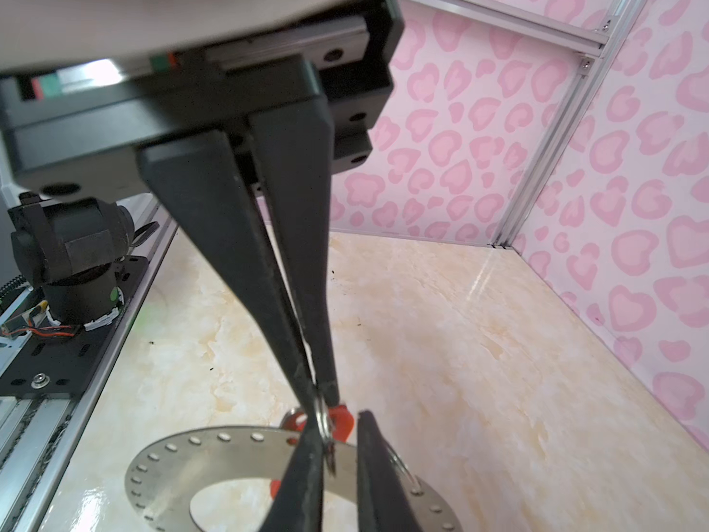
The red-tagged key seen at column 342, row 419 sits 1cm from the gripper's fingertips.
